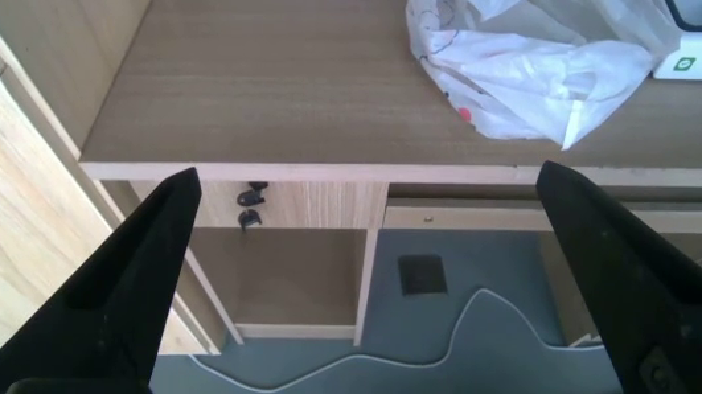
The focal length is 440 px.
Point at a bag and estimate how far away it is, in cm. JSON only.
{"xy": [559, 53], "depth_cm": 37.4}
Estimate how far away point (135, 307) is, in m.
0.090
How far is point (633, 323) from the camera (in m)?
0.087
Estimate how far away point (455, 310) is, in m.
1.079
